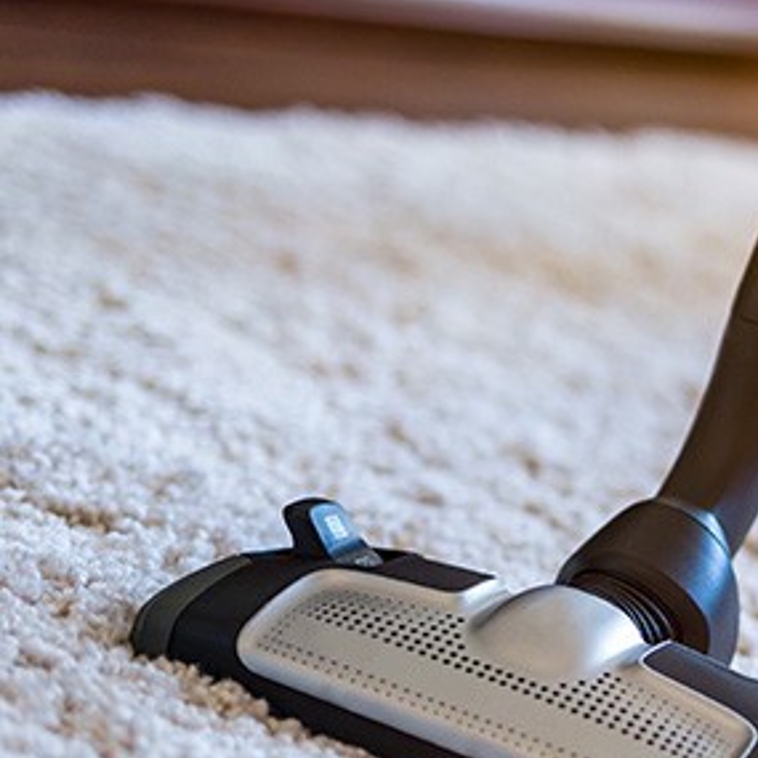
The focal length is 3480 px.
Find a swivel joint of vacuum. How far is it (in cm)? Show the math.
Position in the image: (663, 575)
Endpoints: (597, 533), (738, 623)
Span in the image = √((738 − 597)² + (623 − 533)²) = 167 px
Real span ≈ 6.0 cm
Depth = focal length × real span / span in the image = 3480 × 6.0 / 167 = 125.0 cm
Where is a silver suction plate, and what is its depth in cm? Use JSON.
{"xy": [504, 703], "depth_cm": 117.8}
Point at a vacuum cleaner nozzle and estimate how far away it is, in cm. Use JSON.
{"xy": [543, 708], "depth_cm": 117.6}
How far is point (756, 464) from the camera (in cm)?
130.3
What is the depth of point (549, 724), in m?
1.17
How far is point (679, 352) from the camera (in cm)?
176.0
